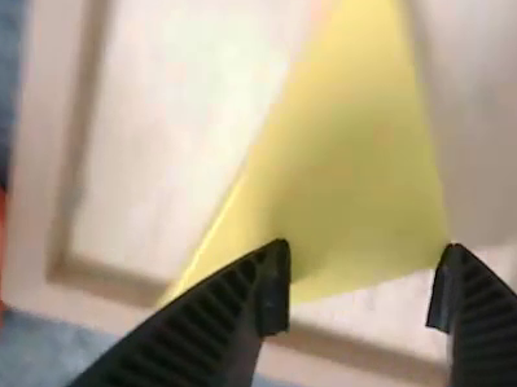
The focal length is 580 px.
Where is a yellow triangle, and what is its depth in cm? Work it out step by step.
Location: (349, 153)
Opposite edges: (268, 115), (444, 212)
Apparent size = √((444 - 268)² + (212 - 115)²) = 201 px
Real size ≈ 4.3 cm
Distance from the camera = focal length × real size / apparent size = 580 × 4.3 / 201 = 12.4 cm
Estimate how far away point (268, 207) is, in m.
0.124
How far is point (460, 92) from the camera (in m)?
0.115
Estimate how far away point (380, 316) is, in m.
0.137
